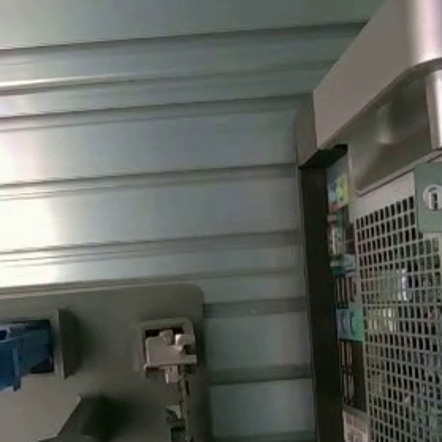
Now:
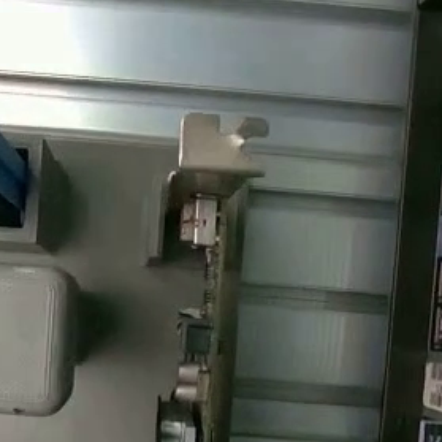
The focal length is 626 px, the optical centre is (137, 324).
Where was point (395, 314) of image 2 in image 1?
[315, 381]
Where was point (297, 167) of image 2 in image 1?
[234, 284]
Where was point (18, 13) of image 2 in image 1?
[21, 207]
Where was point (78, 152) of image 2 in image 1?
[79, 300]
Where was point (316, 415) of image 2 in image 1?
out of view
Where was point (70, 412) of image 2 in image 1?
out of view
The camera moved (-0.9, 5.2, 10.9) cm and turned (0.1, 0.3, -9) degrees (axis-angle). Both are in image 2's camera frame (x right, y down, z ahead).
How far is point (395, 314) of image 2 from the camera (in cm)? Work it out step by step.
In image 1: (315, 381)
Lens distortion: small
Corrected for the turn = (315, 381) rotated by (-0.1, -0.3, 9) degrees = (300, 409)
Disparity in x = 300 - 395 = -95 px
Pixels from centre = 300 - 137 = 163 px
Depth = (focal length * move right - pixels from centre * move ahead) / disparity = (626 * (-0.9) - 163 * 10.9) / (-95) = (-563.4 - 1776.7) / (-95) = -2340.1 / (-95) = 24.6 cm
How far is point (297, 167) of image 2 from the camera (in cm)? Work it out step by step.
In image 1: (234, 284)
Lens distortion: small
Corrected for the turn = (234, 284) rotated by (-0.1, -0.3, 9) degrees = (236, 301)
Disparity in y = 301 - 167 = 134 px
Pixels from centre = 301 - 324 = -23 px
Depth = (focal length * move down - pixels from centre * move ahead) / disparity = (626 * 5.2 - (-23) * 10.9) / 134 = (3255.2 - (-250.7)) / 134 = 3505.9 / 134 = 26.2 cm
